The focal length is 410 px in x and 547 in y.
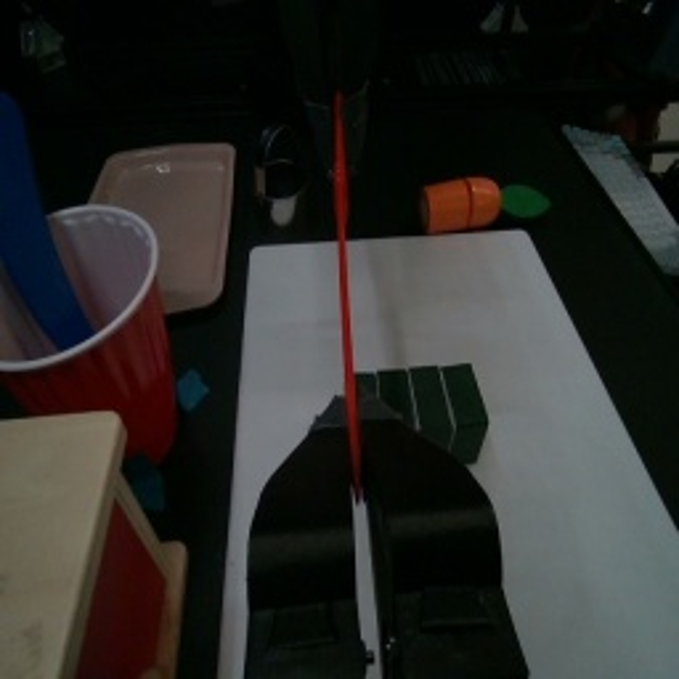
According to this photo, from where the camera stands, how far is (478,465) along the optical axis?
0.838 ft

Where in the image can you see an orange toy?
(465, 202)
